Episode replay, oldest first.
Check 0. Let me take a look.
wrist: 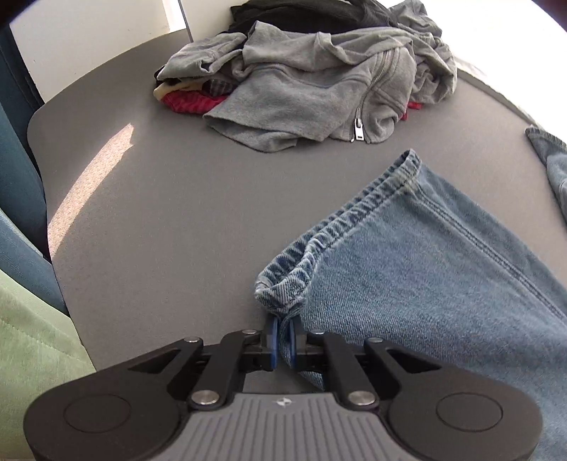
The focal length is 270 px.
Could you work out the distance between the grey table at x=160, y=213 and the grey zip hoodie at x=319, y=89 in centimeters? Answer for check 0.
20.9 centimetres

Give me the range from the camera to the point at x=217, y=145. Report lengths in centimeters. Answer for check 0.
27.3 centimetres

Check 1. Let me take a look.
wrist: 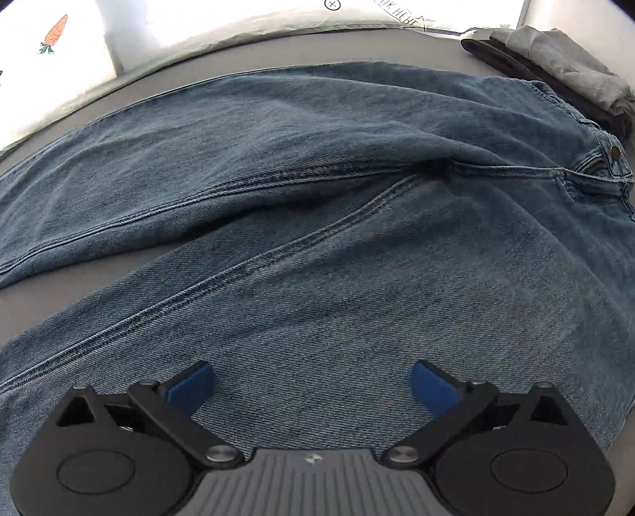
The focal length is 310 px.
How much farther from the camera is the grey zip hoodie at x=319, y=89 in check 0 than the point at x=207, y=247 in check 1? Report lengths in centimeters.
5.6 centimetres

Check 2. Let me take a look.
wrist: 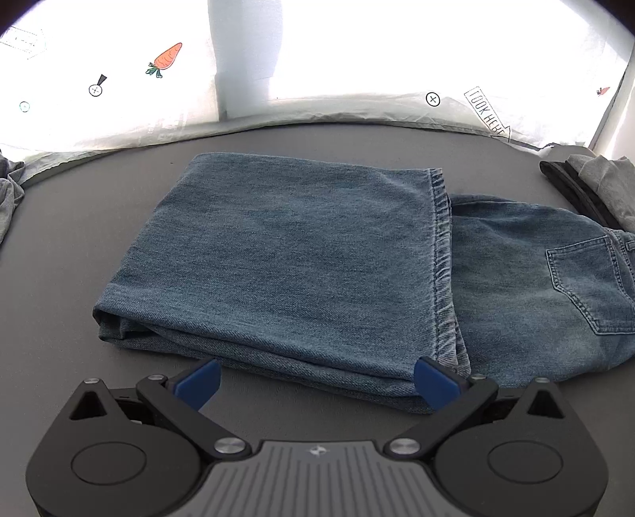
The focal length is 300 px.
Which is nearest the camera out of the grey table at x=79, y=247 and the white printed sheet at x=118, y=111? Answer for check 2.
the grey table

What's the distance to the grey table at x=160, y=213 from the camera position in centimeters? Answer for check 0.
23.2 centimetres

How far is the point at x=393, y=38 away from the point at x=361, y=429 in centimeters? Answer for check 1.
55.7 centimetres

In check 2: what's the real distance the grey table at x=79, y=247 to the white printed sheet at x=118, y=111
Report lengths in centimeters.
25.9 centimetres

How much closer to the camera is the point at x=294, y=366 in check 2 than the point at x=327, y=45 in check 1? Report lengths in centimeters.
19.3 centimetres

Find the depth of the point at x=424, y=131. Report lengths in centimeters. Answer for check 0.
27.3 centimetres

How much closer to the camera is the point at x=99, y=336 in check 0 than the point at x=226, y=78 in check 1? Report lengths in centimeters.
12.3 centimetres

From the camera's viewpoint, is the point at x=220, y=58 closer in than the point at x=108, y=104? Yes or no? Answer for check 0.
yes

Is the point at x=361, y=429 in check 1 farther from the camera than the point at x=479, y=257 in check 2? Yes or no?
no

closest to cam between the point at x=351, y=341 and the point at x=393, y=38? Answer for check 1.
the point at x=351, y=341

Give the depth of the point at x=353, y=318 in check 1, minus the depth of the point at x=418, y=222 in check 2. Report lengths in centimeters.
-8.8 centimetres

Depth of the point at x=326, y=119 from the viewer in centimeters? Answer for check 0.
24.1 centimetres

